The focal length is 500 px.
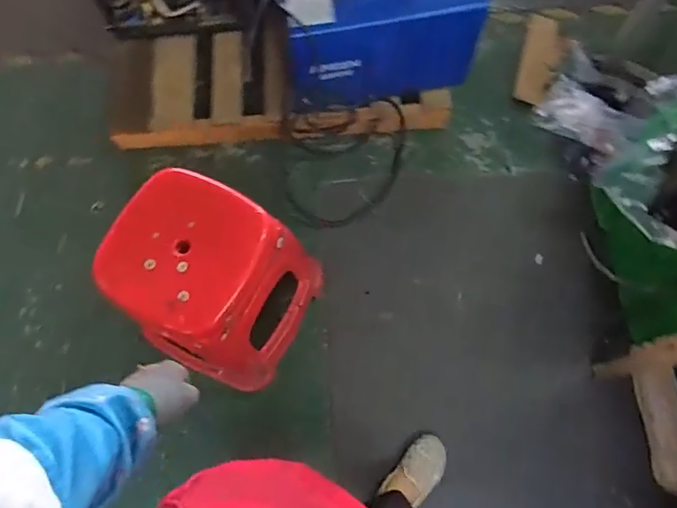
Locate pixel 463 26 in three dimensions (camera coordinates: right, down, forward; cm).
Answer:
(31.6, -57.9, 123.4)

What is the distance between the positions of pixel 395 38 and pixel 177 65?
67.6 centimetres

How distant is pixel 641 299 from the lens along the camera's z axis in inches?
48.59

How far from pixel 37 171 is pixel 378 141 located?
1.022m

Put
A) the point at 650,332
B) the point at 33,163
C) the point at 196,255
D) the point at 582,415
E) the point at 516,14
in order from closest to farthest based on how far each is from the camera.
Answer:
the point at 196,255
the point at 650,332
the point at 582,415
the point at 33,163
the point at 516,14

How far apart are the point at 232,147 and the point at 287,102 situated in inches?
9.24

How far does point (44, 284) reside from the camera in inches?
55.70

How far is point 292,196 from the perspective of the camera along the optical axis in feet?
4.979

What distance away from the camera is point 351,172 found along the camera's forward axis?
1555 mm

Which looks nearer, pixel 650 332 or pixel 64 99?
pixel 650 332

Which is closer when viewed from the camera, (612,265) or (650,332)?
(650,332)

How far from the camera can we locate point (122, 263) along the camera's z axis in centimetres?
89.8

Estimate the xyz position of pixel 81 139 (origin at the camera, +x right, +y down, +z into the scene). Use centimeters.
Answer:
(-104.3, -47.0, 199.6)

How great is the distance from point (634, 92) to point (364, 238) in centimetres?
89.9

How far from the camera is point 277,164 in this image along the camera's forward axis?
1.465m

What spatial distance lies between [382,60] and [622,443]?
1.144 m

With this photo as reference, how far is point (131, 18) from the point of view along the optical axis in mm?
1471

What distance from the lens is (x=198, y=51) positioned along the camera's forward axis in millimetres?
1527

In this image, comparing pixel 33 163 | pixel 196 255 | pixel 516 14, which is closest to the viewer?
pixel 196 255

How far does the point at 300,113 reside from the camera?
4.512ft

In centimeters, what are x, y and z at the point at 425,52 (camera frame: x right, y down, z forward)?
(22.8, -53.2, 128.6)

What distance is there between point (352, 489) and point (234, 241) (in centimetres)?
74.6

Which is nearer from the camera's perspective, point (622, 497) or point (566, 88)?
point (622, 497)
